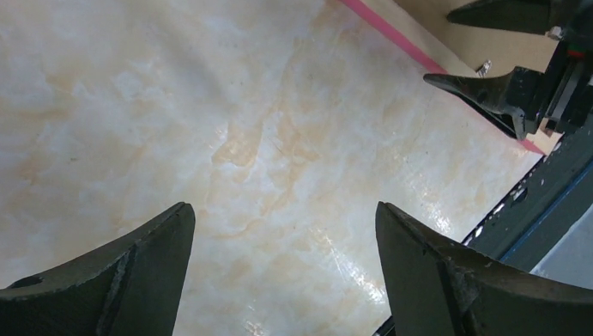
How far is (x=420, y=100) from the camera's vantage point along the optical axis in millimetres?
307

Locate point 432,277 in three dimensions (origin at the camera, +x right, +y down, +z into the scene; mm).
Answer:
(34, 28, 95)

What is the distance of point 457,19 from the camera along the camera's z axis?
0.272 m

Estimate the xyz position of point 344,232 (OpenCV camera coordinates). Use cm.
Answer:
(4.0, 5.5, 31.7)

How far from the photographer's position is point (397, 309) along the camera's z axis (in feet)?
0.403

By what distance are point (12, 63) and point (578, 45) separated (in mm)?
274

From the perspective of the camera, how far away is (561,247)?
457mm

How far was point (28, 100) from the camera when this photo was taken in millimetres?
195

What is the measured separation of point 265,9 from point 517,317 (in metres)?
0.219

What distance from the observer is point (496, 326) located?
68 millimetres

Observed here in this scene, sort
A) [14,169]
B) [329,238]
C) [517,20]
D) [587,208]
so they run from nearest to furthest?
[14,169] → [517,20] → [329,238] → [587,208]

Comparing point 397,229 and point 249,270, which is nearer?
point 397,229

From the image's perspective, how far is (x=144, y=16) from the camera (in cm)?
20.6

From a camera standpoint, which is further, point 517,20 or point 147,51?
point 517,20

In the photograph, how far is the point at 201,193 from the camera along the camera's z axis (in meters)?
0.253

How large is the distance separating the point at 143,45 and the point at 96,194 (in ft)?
0.312

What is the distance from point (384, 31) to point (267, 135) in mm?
113

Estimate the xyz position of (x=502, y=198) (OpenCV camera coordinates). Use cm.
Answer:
(21.6, 3.2, 39.3)

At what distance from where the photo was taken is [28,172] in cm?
20.5

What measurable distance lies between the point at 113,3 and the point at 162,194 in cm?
11.7

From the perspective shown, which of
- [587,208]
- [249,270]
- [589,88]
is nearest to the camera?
[589,88]

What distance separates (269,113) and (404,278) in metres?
0.166

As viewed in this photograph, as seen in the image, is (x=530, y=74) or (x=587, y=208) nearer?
(x=530, y=74)
